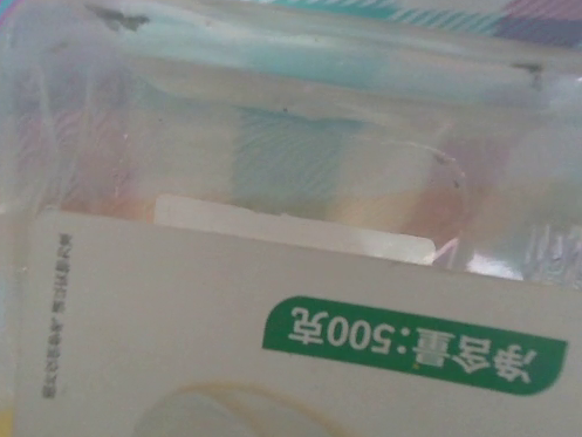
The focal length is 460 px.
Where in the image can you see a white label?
(305, 314)

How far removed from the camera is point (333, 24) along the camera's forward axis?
1.048 ft

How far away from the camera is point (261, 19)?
31.4 centimetres

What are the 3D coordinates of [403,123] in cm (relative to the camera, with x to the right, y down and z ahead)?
(7.3, -6.1, 30.8)

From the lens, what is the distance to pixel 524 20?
357 millimetres

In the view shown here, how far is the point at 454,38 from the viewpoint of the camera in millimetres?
346

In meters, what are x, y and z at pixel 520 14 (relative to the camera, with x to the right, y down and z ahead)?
(0.167, -0.149, 0.353)

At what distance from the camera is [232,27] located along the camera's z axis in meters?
0.313

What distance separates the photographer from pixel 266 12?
1.025 ft

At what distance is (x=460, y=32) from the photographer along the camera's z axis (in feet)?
1.150

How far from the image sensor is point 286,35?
31.6 centimetres
